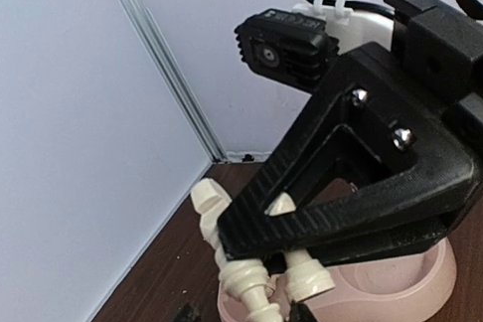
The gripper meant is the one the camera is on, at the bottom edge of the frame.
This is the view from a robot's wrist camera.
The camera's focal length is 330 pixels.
Query: In the tool frame, what's the up-or-down component of the offset to the pawn seen at [244, 278] from the tool axis (centimetres)? Use a full sentence.
Result: For the arm to point straight at the pawn seen at [244, 278], its up/down shift in the gripper's own frame is 0.9 centimetres up.
Query: How far should the end effector advance along its axis to be level with the pawn seen at [244, 278] (centimetres)? Use a full sentence.
Result: In the pointing direction, the distance still to close between the jaws and the pawn seen at [244, 278] is 0.9 centimetres.
